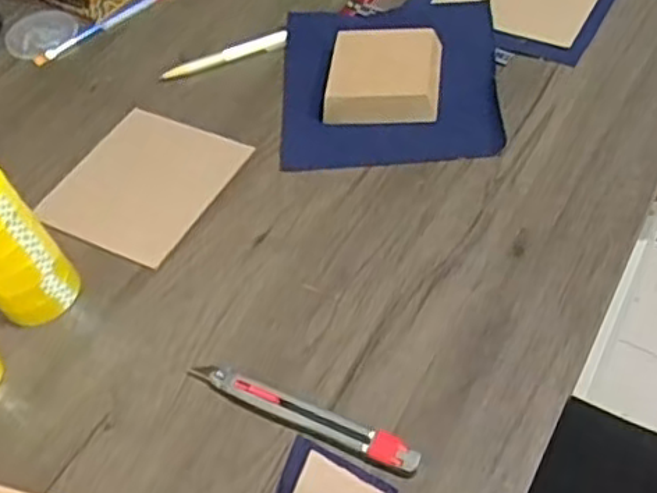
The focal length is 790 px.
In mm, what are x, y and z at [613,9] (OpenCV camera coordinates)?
(253, -211, 659)

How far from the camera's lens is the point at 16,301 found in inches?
21.43

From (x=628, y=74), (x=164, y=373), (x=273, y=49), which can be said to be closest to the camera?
(x=164, y=373)

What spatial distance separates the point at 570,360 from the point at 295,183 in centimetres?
24.2

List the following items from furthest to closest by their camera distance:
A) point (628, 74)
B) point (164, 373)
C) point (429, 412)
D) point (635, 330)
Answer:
point (635, 330), point (628, 74), point (164, 373), point (429, 412)

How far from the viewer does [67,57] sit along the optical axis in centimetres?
73.9

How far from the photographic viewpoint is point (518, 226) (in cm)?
54.1

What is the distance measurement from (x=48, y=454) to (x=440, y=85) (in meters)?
0.370

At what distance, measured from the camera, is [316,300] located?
0.533m

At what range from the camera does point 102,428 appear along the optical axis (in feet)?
1.667

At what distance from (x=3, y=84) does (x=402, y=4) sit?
0.363 meters

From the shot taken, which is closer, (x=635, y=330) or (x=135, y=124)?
(x=135, y=124)

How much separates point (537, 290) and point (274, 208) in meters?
0.201

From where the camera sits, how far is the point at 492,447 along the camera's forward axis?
45.4 centimetres

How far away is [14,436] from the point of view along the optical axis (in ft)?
1.700

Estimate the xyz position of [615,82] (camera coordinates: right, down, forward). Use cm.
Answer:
(23.2, -13.2, 60.3)

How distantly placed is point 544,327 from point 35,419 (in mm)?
321

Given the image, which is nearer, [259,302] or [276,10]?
[259,302]

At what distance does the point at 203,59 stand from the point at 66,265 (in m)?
0.226

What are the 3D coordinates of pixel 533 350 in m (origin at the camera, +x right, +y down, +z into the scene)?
(0.130, 0.065, 0.487)

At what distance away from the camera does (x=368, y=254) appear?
550mm

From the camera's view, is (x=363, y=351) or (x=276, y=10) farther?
(x=276, y=10)

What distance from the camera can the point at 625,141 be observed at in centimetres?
56.5
